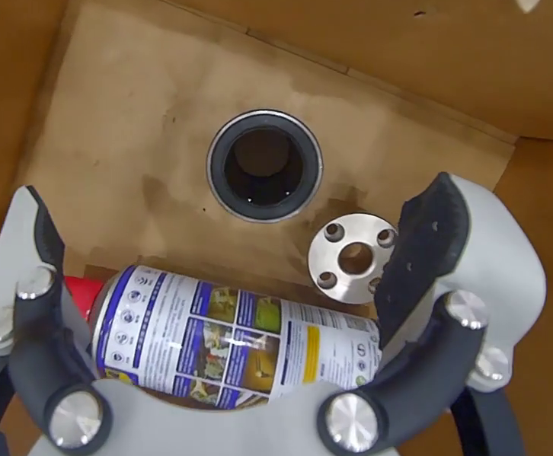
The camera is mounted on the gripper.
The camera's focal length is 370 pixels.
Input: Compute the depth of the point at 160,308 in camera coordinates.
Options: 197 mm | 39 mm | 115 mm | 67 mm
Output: 197 mm
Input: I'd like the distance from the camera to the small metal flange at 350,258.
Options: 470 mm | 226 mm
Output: 226 mm
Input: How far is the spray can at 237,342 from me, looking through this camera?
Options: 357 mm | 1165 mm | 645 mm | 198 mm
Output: 198 mm
